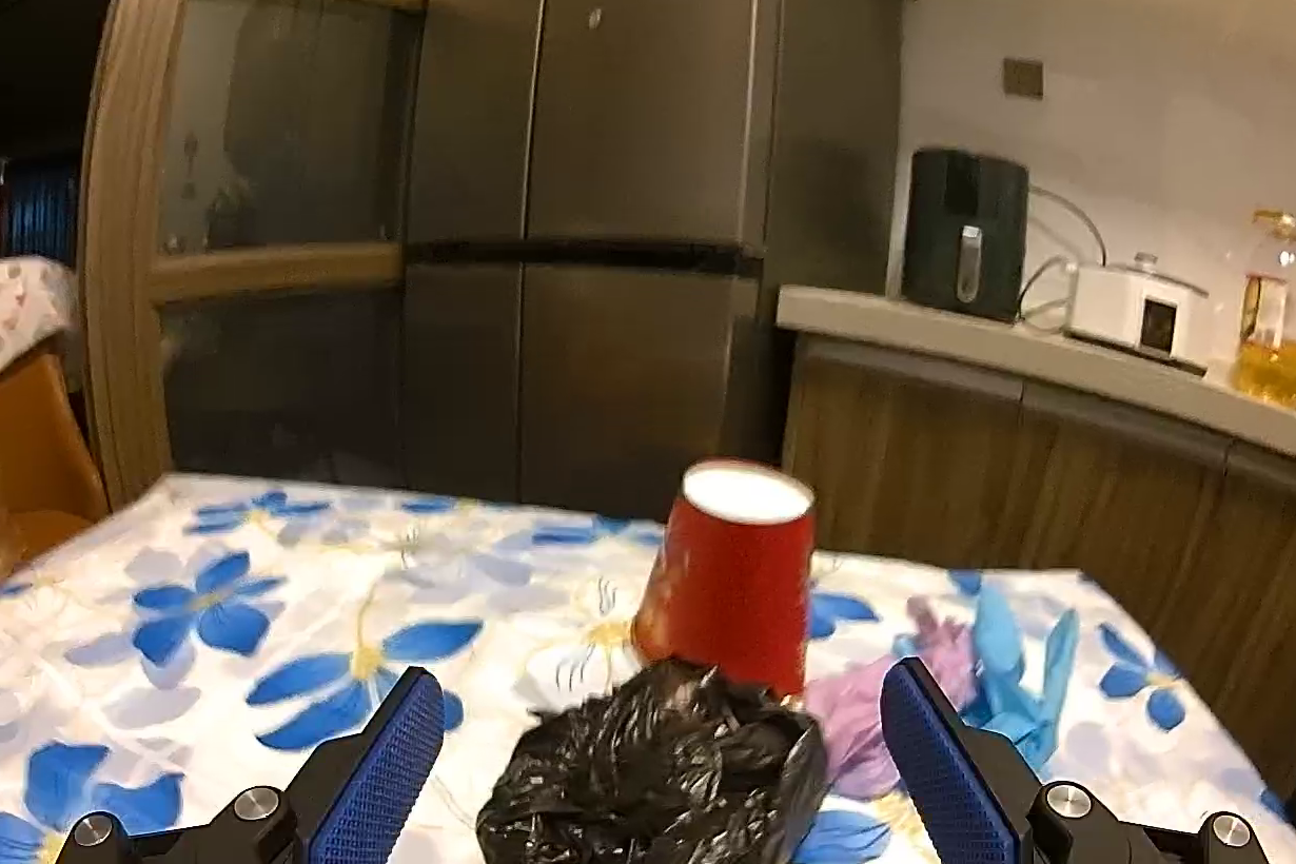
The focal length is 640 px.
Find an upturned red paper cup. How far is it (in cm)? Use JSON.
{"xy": [735, 573], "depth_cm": 23.1}
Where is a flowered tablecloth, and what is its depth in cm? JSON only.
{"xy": [144, 682], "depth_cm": 20.0}
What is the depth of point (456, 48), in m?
0.878
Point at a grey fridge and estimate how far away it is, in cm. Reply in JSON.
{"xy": [589, 150], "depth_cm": 79.0}
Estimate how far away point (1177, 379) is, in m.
0.567
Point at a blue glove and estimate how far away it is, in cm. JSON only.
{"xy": [1018, 670], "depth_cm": 21.0}
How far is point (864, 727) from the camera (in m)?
0.210
